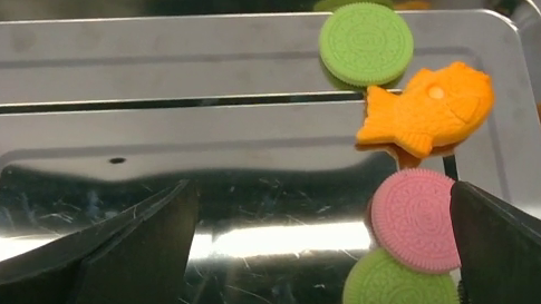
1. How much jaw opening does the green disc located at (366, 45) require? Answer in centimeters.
4.3
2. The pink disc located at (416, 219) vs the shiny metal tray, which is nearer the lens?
pink disc
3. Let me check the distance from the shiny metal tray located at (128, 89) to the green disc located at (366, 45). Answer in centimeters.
11.0
